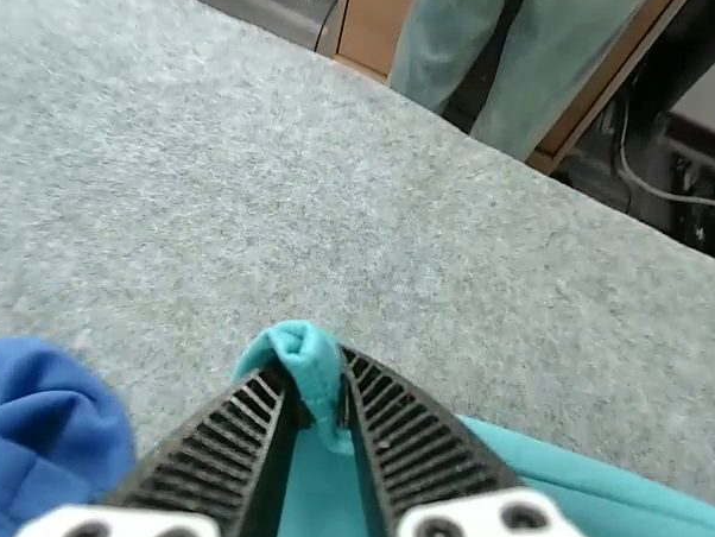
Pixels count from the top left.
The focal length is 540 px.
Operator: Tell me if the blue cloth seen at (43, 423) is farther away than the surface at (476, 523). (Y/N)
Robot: Y.
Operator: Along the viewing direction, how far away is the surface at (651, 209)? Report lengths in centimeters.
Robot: Roughly 124.7 cm.
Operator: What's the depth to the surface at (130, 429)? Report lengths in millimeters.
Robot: I'd say 207 mm.
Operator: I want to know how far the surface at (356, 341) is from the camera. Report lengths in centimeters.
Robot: Depth: 24.2 cm.
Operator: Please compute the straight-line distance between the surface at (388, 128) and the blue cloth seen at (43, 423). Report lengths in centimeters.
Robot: ~21.6 cm
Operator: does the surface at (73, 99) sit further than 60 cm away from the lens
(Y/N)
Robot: N.
